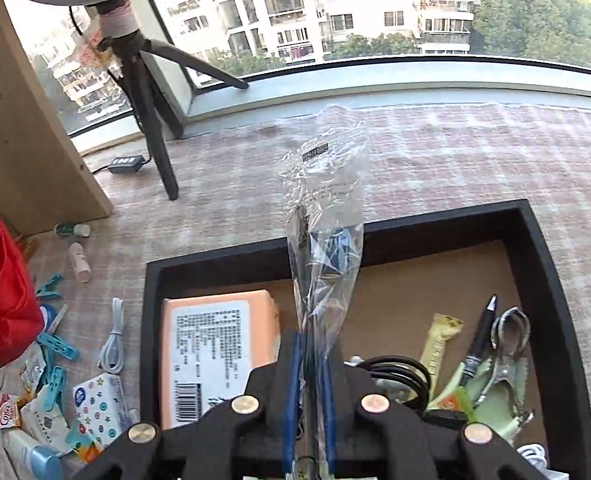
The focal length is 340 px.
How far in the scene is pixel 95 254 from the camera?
348 mm

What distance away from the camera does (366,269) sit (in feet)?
0.894

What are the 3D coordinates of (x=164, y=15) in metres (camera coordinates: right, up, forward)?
(-0.158, 0.266, 0.312)

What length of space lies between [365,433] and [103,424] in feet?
0.859

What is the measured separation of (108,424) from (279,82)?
16.38 inches

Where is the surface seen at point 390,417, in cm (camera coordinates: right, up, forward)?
(2.3, -4.3, 7.1)

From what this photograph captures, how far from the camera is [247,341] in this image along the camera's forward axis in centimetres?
21.5

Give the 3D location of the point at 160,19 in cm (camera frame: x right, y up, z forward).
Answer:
(-16.1, 25.9, 31.1)

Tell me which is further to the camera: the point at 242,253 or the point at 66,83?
the point at 66,83

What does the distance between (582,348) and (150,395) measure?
35.0 centimetres

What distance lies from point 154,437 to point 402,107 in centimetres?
39.1

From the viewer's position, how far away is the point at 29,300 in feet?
0.459

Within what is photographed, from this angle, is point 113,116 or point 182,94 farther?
point 113,116

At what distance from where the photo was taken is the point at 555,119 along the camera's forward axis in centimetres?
31.2

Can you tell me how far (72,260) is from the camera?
0.331 metres

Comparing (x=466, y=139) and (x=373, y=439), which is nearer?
(x=373, y=439)

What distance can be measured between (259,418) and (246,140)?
0.346 metres

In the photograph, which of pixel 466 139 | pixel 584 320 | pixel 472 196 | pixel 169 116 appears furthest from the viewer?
pixel 169 116

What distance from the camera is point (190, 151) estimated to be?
0.390 metres

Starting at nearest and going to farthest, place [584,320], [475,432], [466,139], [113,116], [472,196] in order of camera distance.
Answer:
[475,432] < [584,320] < [472,196] < [466,139] < [113,116]

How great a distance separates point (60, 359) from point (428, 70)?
554 mm

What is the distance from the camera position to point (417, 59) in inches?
14.53

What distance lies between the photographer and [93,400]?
0.768ft
